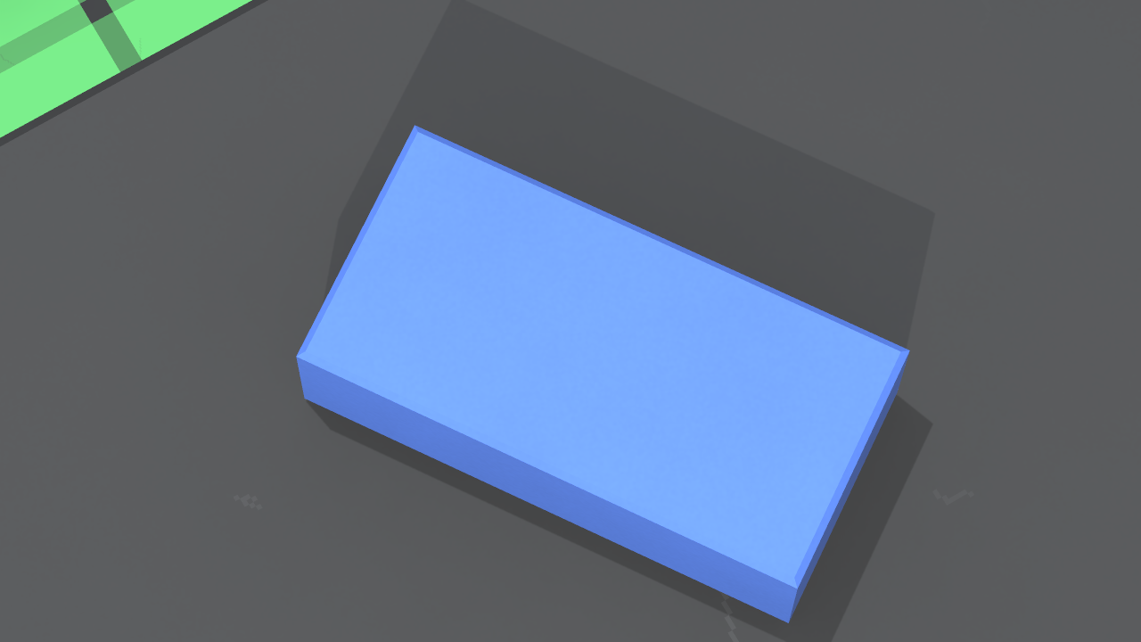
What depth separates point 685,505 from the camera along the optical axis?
0.628 metres

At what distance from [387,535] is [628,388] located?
47 mm

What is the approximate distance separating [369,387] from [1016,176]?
0.358ft

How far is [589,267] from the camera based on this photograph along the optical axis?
2.092 feet

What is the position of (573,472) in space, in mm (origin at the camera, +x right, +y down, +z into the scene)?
(0, 22, 629)

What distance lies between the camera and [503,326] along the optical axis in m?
0.635

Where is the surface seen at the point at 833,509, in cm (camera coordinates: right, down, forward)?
(3.8, 2.7, 62.9)

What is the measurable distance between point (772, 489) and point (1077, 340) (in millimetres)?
62

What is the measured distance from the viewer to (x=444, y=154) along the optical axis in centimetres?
64.2

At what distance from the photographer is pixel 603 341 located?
2.082 ft

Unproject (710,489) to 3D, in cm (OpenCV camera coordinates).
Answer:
(2.0, 2.4, 62.8)

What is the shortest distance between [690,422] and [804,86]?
0.069 m

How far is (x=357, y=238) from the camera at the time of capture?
2.099 ft

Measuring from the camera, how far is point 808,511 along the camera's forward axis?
0.628 m

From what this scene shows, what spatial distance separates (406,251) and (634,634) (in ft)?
0.220

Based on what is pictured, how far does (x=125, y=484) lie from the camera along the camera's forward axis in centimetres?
65.4

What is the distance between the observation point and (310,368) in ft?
2.092
